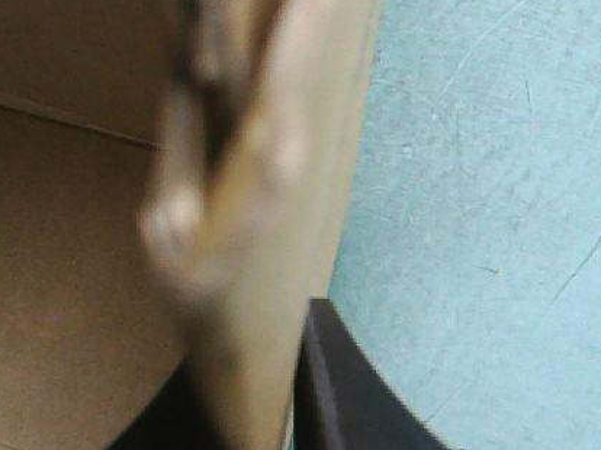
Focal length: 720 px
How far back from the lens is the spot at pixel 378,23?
Depth: 26.2 cm.
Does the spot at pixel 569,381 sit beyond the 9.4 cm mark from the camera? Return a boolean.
true
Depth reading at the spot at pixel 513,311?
It's roughly 23.3 cm from the lens.
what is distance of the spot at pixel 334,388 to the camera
Depth: 9.2 cm.
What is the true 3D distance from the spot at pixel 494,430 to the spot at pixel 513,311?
Looks like 3.6 cm.
